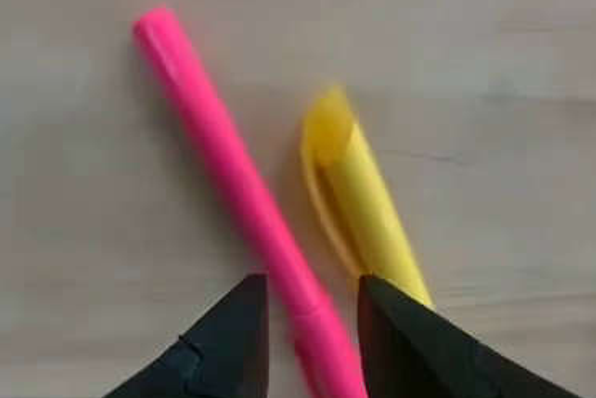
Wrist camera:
Input: Drawing a vertical line through the yellow marker at (x=363, y=208), how many of the pink marker at (x=237, y=199) and the yellow marker at (x=363, y=208) lie strictly to its left in the picture: none or one?
Output: one
Input: Is it accurate to tell a viewer of this photo that the pink marker at (x=237, y=199) sits on the right side of the yellow marker at (x=363, y=208)?
Output: no
